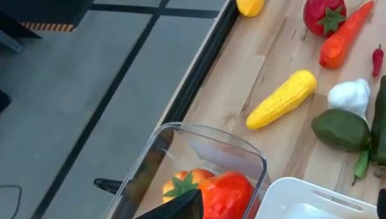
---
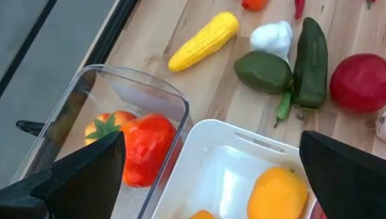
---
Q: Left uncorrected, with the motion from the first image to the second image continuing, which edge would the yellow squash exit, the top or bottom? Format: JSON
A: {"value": "top"}
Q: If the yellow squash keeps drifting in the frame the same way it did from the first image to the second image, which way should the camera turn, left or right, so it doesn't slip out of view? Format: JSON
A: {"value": "left"}
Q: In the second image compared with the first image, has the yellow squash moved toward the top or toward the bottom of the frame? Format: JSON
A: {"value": "toward the top"}
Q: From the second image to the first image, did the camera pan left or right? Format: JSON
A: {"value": "left"}
